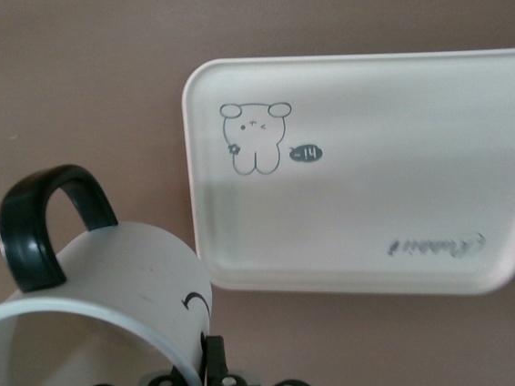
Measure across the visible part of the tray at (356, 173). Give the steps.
True size ≈ 21.9 cm
Edges: (348, 55), (348, 291)
Size in the image = 291 − 55 = 236 px
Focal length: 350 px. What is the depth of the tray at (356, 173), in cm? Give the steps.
Distance from the camera = focal length × true size ÷ size in the image = 350 × 21.9 ÷ 236 = 32.5 cm
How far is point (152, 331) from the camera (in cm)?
11.1
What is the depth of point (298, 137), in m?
0.293
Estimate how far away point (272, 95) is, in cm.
28.0
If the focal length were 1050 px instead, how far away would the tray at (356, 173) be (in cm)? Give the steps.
Distance from the camera = focal length × true size ÷ size in the image = 1050 × 21.9 ÷ 236 = 97.4 cm
